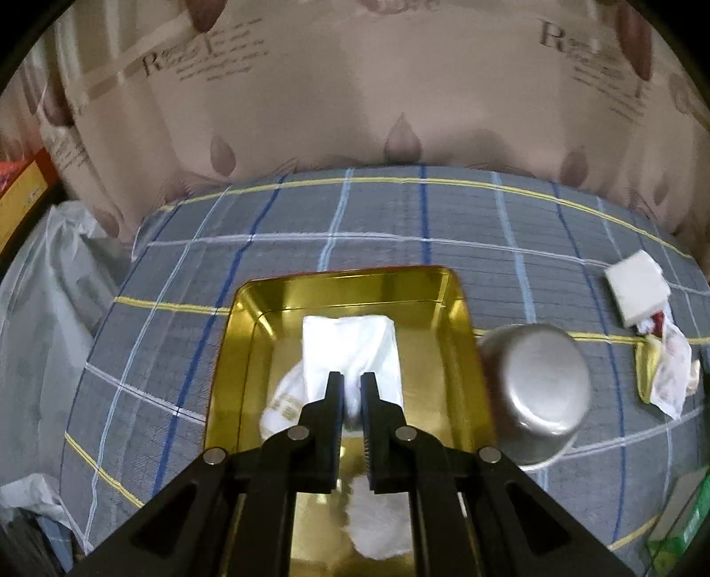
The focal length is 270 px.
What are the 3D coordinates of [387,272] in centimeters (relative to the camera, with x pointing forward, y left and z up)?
(20.8, -2.9, 2.6)

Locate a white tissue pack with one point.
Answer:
(351,351)

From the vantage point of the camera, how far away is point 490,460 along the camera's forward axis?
6.0cm

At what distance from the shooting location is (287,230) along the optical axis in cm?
31.5

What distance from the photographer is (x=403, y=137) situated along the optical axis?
31.0 centimetres

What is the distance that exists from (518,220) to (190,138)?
0.517 metres

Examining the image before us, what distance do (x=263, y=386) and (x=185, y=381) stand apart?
3.42 inches

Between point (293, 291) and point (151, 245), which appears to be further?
point (151, 245)

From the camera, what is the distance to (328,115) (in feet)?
0.973

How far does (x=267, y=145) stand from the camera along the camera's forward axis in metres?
0.347

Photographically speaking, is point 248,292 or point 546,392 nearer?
point 546,392

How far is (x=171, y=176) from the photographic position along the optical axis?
0.395 metres

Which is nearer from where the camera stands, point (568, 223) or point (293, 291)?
point (293, 291)

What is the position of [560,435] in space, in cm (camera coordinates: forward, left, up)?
(12.8, -14.3, -8.8)

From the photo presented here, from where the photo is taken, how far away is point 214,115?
30.1cm

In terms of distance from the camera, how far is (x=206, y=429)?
147 millimetres

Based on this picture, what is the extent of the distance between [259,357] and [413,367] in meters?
0.129

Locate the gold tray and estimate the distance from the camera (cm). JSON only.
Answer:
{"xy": [462, 306], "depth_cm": 17.9}

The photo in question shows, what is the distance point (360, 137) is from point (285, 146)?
114 mm
